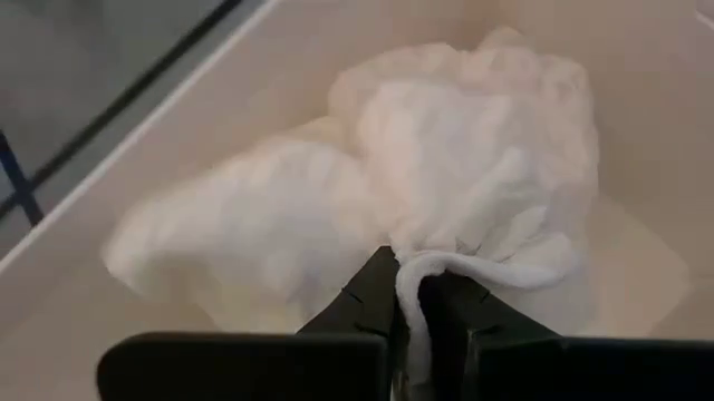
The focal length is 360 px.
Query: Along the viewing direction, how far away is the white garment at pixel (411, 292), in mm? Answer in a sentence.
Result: Relative to the camera, the white garment at pixel (411, 292) sits at a depth of 80 millimetres.
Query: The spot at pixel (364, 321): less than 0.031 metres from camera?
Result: nope
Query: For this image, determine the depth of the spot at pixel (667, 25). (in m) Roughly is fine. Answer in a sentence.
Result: Looking through the camera, the spot at pixel (667, 25) is about 0.17 metres away.
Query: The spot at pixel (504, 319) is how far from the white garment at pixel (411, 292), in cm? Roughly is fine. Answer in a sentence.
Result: The direct distance between the white garment at pixel (411, 292) and the spot at pixel (504, 319) works out to 2 centimetres.
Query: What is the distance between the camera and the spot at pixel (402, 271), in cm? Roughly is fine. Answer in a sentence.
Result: The distance between the lens and the spot at pixel (402, 271) is 8 centimetres.
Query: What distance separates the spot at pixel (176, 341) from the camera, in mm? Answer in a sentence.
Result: Relative to the camera, the spot at pixel (176, 341) sits at a depth of 35 millimetres.
